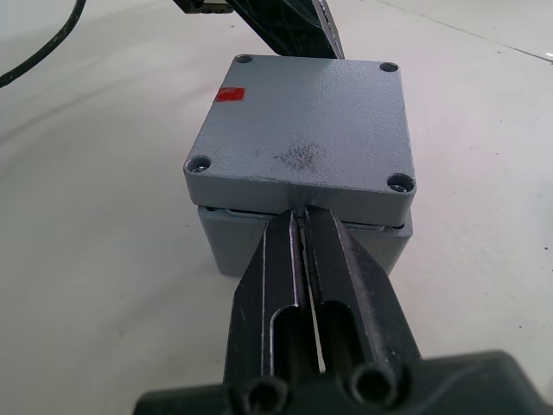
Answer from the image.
Prompt: What's the camera depth reading for the spot at pixel (359, 130)? Measure in cm.
Response: In this image, the depth of the spot at pixel (359, 130) is roughly 10.9 centimetres.

Prompt: Please compute the straight-line distance between the spot at pixel (359, 101) and the spot at pixel (143, 319). Measure in cm.
Response: The estimated distance from the spot at pixel (143, 319) to the spot at pixel (359, 101) is 10.9 centimetres.

Prompt: Work out how far the spot at pixel (143, 319) is from the camera's viewpoint. Measure in cm.
Response: The scene depth at the spot at pixel (143, 319) is 11.9 centimetres.

Prompt: Distance of the spot at pixel (359, 101) from the lens? Measure in cm.
Response: Along the camera's viewing axis, the spot at pixel (359, 101) is 12.0 centimetres out.

Prompt: What's the distance from my viewpoint to the spot at pixel (486, 252)? Measure in cm.
Response: The distance between the lens and the spot at pixel (486, 252) is 14.5 centimetres.

Prompt: How much further from the camera does the spot at pixel (14, 67) appear to be than the spot at pixel (64, 128)? Measure in cm.
Response: Measured from the camera, the spot at pixel (14, 67) sits behind the spot at pixel (64, 128) by 3.1 centimetres.

Prompt: Where along the depth axis is the spot at pixel (354, 233), counting from the camera? Measure in cm.
Response: In this image, the depth of the spot at pixel (354, 233) is roughly 10.5 centimetres.

